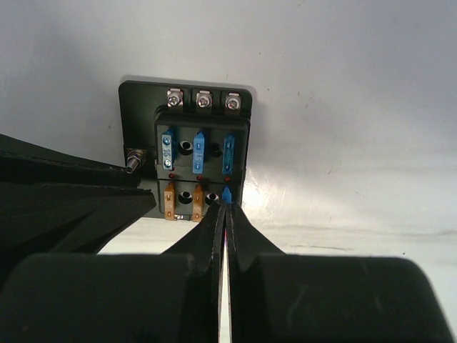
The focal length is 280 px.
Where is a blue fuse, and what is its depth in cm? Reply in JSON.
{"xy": [198, 141], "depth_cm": 14.1}
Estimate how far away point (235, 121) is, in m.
0.143
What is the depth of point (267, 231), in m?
0.192
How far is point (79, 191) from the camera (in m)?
0.117
